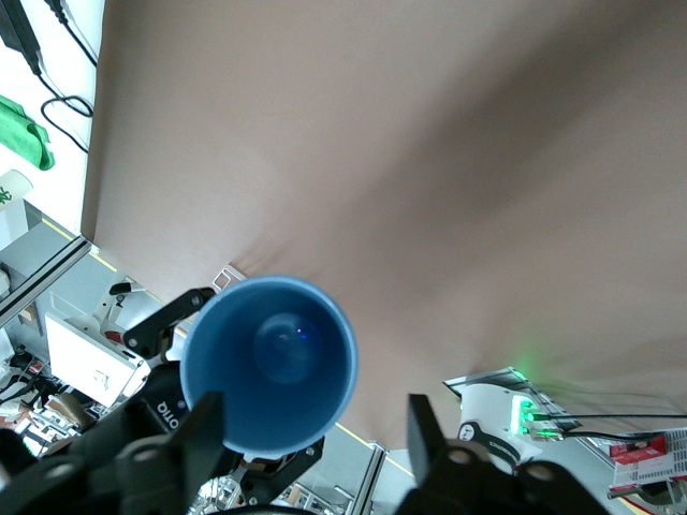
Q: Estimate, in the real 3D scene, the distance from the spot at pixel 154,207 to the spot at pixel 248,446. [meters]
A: It's about 0.882 m.
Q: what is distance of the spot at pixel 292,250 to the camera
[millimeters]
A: The camera is 847 mm from the spot at pixel 292,250.
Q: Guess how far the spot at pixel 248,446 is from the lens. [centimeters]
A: I'd say 17.2 cm.
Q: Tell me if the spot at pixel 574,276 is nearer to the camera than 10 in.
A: no
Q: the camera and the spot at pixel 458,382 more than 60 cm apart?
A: yes
